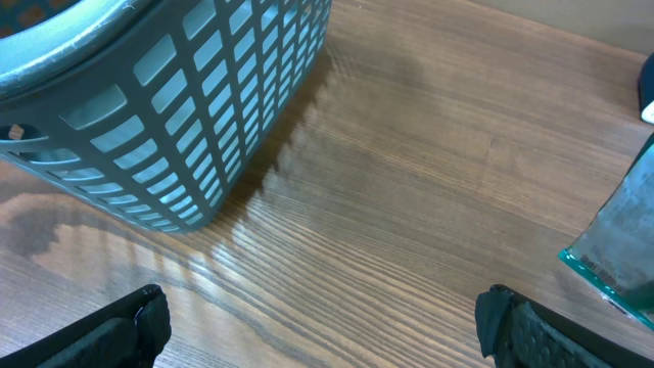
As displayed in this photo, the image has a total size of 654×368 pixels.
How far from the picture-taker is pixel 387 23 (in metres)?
0.537

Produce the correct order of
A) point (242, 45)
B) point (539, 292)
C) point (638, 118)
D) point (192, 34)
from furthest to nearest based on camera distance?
point (638, 118)
point (539, 292)
point (242, 45)
point (192, 34)

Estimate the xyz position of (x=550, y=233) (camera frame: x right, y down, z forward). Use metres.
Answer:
(0.264, 0.058, 0.390)

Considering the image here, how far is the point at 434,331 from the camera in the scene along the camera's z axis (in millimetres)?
335

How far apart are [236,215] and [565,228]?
1.279ft

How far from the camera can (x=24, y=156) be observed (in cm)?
16.4

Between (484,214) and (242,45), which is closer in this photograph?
(242,45)

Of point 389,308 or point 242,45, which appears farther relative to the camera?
point 389,308

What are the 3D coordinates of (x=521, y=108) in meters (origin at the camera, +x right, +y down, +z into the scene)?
(0.279, -0.110, 0.474)

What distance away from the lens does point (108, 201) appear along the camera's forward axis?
0.230 m

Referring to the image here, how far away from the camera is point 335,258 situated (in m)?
0.362

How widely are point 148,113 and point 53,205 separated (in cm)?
29.4

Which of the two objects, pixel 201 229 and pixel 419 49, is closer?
pixel 201 229

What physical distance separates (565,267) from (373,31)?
16.56 inches

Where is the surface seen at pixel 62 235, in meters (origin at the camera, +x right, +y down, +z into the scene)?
(-0.286, 0.055, 0.353)

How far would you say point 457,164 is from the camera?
42.5 cm

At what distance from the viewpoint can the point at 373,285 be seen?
0.351 m

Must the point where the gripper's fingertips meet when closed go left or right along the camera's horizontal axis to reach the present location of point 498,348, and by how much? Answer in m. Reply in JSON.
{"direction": "right", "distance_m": 0.047}

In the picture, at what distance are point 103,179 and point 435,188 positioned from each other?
34.0 centimetres

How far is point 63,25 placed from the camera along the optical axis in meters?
0.124

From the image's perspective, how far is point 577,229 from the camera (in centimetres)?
39.4

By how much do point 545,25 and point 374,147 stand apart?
0.408 metres

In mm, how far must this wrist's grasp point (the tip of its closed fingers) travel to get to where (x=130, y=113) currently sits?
136

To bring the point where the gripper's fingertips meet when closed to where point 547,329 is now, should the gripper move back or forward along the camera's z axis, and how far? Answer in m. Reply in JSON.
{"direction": "back", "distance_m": 0.026}

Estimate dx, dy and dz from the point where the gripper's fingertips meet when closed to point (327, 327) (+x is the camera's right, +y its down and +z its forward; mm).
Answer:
(0, 109, 235)

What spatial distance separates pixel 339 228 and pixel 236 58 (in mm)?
215

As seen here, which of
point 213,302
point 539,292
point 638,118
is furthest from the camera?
point 638,118
